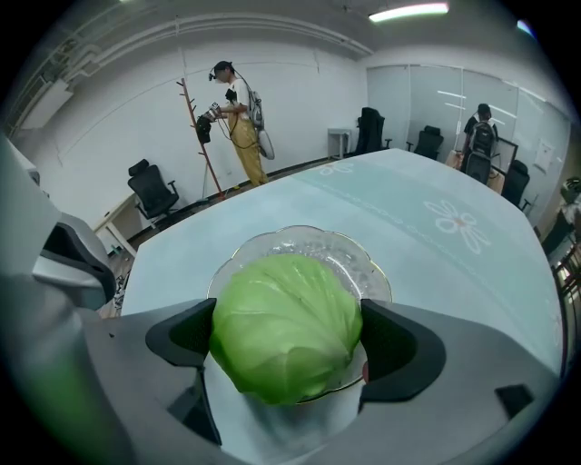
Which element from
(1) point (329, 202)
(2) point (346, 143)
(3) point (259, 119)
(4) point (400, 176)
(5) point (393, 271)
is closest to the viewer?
(5) point (393, 271)

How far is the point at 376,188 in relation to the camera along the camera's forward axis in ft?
0.964

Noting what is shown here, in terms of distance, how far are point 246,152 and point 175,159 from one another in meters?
1.340

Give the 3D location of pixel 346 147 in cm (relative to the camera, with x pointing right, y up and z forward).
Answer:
(130.6, 194.6, 267.2)

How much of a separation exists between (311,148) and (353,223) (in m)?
3.099

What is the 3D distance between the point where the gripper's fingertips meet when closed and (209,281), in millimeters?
126

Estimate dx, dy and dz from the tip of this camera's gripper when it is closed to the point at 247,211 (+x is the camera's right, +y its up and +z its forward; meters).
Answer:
(-0.080, 0.101, 0.177)

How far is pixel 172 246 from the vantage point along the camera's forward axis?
234 millimetres

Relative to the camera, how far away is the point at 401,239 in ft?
0.585

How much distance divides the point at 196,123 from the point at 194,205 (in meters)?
1.463

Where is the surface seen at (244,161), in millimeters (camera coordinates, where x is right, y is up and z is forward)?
(-513, 855, 1470)

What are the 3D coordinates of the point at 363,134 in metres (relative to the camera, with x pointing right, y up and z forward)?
(1.338, 1.763, 1.960)

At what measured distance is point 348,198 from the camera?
0.899 feet

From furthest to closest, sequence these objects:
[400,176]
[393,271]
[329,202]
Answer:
1. [400,176]
2. [329,202]
3. [393,271]

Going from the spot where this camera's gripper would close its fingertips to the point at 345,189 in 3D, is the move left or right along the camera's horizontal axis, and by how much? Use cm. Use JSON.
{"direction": "right", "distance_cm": 14.2}

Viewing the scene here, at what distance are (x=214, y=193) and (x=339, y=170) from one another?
2443 millimetres

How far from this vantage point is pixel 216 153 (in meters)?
1.927

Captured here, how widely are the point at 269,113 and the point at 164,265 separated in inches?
108.90

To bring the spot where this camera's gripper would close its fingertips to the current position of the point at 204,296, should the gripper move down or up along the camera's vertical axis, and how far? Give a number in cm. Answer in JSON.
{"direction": "down", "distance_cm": 3.0}

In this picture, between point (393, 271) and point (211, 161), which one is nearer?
point (393, 271)

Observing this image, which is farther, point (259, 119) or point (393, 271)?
point (259, 119)

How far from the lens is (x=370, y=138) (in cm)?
186.1

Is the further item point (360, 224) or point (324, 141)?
point (324, 141)

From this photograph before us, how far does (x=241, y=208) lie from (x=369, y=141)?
2684mm

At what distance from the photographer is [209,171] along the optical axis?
6.621 feet

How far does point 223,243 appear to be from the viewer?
224mm

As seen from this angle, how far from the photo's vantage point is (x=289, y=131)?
2272 millimetres
